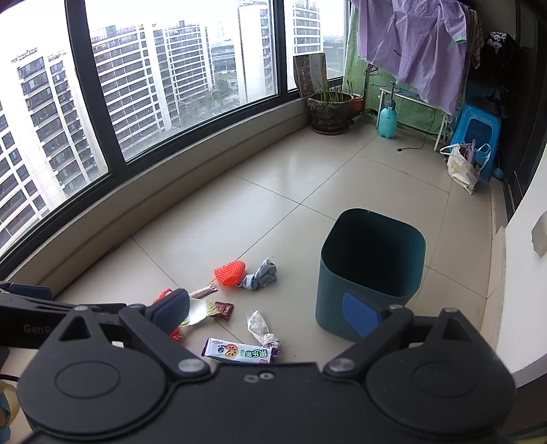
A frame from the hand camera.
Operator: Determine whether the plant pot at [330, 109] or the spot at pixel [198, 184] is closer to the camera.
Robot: The nearer one is the spot at pixel [198, 184].
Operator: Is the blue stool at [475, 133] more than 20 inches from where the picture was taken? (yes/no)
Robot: yes
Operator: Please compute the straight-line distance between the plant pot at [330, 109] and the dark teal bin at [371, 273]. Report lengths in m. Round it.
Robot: I get 1.08 metres.
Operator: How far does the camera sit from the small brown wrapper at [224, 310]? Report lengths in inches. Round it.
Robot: About 26 inches from the camera.
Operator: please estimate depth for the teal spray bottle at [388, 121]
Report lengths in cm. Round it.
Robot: 133 centimetres, roughly.
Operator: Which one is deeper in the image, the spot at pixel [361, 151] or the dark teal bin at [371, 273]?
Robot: The spot at pixel [361, 151] is further.
